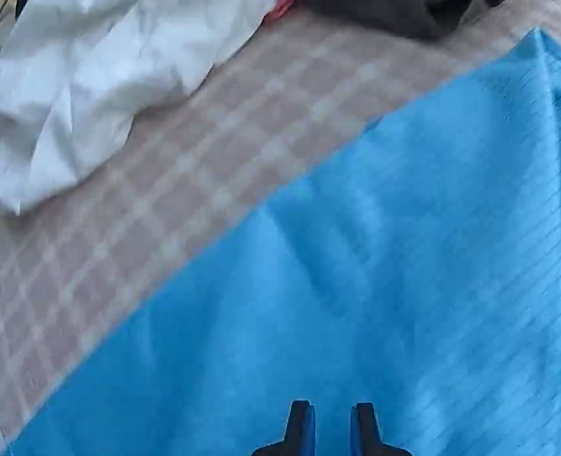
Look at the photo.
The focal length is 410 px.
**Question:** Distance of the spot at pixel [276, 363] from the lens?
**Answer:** Around 16.4 cm.

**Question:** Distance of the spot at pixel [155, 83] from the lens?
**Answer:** Around 27.3 cm.

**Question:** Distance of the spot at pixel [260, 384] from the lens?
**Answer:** Around 16.2 cm.

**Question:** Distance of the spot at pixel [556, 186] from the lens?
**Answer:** Around 14.0 cm.

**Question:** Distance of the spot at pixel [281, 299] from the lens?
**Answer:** Around 17.8 cm.

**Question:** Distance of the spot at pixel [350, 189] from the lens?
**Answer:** Around 18.8 cm.

